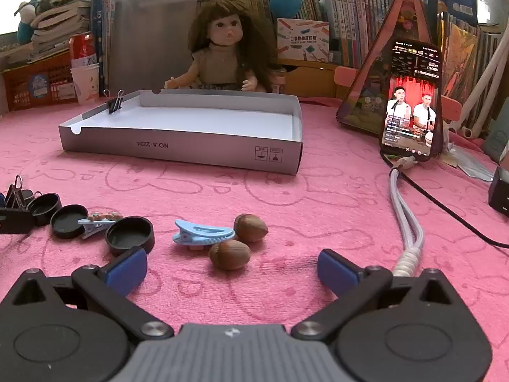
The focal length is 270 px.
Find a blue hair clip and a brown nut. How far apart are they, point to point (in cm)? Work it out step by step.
Blue hair clip: pixel (193, 235), depth ≈ 16.4 cm
Brown nut: pixel (231, 254), depth ≈ 14.7 cm
Gap in the image plane ≈ 2.5 cm
Depth gap = 16.4 - 14.7 = 1.7 cm
Straight-line distance = sqrt(gap in the image plane^2 + depth gap^2) = sqrt(2.5^2 + 1.7^2) = 3.0 cm
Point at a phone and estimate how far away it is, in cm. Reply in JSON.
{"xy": [411, 110], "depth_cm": 28.4}
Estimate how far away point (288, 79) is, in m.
0.536
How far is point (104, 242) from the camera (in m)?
0.168
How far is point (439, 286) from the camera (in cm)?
6.5
